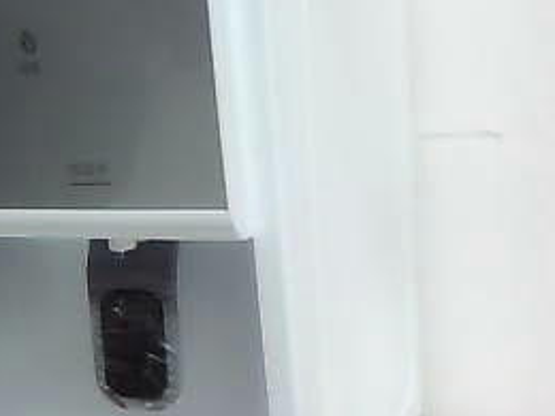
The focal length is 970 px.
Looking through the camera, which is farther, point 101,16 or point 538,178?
point 538,178

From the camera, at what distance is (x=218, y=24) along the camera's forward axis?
1.156 feet

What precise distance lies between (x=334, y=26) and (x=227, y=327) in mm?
143

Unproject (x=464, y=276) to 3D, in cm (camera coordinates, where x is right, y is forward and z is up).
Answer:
(11.5, 62.8, -4.3)

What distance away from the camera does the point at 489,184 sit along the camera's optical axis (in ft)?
1.999

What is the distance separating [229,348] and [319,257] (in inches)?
2.41

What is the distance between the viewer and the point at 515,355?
0.632 meters

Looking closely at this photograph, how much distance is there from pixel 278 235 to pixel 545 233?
27.3 centimetres

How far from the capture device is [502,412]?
0.644m

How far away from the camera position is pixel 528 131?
0.596m

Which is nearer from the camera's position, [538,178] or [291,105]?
[291,105]

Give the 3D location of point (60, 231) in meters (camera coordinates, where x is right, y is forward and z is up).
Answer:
(-0.089, 0.392, -0.009)

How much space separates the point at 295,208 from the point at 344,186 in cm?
7.5

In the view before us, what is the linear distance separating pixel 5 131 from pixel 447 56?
30.1cm

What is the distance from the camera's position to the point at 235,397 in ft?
1.498

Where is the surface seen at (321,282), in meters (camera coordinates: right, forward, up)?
(0.019, 0.434, -0.033)

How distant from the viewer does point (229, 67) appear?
1.169 feet

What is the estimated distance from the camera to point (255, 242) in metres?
0.386

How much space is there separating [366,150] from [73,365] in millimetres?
184

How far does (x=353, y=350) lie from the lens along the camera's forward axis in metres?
0.491
